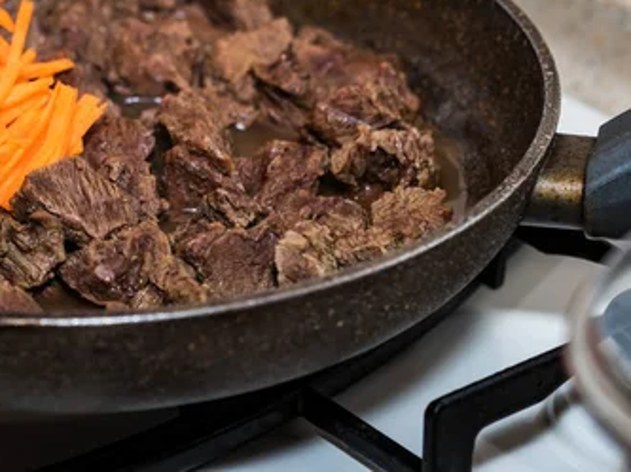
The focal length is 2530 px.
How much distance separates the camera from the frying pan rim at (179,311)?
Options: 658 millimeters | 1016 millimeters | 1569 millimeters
658 millimeters
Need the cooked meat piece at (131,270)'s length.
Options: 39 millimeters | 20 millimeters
39 millimeters
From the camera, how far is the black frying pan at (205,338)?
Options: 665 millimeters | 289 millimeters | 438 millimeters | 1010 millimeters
665 millimeters
